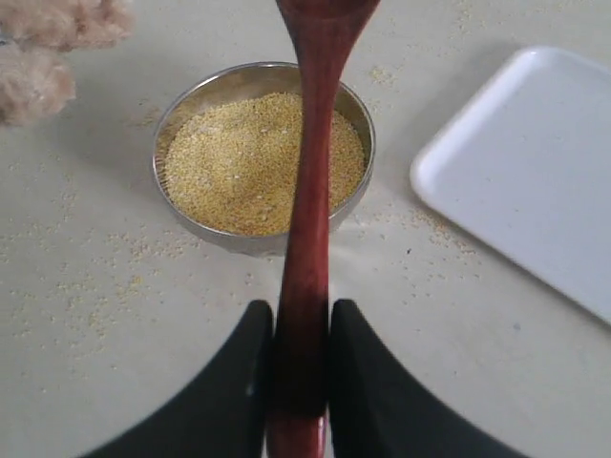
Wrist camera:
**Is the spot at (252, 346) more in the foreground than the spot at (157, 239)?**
yes

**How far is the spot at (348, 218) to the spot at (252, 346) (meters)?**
0.247 m

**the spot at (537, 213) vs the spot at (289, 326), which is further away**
the spot at (537, 213)

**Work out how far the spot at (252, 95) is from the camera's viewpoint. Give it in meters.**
0.339 m

